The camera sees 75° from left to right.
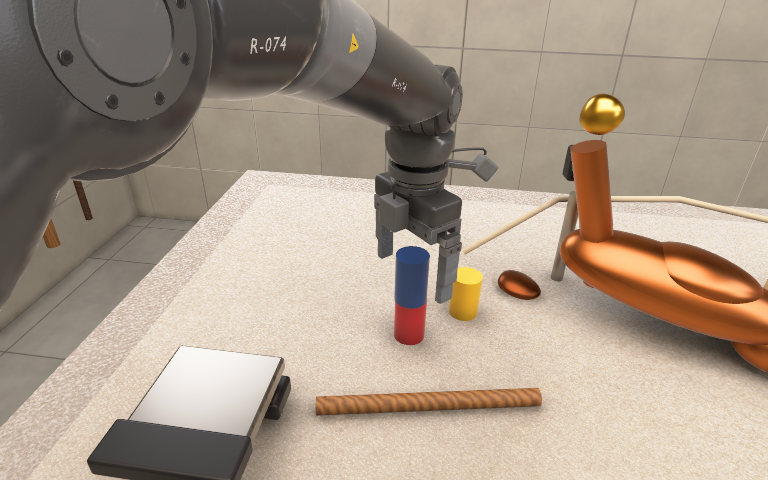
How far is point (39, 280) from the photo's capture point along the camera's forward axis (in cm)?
201.3

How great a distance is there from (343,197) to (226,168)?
1.491m

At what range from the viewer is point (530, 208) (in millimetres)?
1062

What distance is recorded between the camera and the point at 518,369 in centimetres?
66.3

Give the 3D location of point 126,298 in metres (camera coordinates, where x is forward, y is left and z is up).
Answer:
(0.783, 0.402, -0.091)

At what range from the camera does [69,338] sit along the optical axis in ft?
5.995

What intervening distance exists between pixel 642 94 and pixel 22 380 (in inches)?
96.61

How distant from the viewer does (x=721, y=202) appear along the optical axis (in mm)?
2141

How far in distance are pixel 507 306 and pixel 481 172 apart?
26.3cm

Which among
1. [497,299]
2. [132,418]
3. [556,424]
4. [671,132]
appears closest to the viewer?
[132,418]

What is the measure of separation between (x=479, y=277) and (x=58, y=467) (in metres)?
0.553

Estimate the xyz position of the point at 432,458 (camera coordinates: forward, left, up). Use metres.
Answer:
(0.547, -0.053, -0.238)

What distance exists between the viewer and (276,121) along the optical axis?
7.362ft

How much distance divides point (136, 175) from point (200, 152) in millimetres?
391

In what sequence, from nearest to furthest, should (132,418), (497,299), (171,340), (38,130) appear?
1. (38,130)
2. (132,418)
3. (171,340)
4. (497,299)

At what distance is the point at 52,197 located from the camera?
157 millimetres

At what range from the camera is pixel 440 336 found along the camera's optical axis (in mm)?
715

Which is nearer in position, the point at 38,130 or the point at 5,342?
the point at 38,130

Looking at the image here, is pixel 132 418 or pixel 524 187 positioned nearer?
pixel 132 418

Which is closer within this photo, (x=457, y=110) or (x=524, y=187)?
(x=457, y=110)

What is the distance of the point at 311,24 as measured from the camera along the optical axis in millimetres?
262

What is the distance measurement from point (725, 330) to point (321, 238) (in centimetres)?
64.0

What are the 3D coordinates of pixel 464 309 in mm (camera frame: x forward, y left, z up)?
(734, -118, -102)
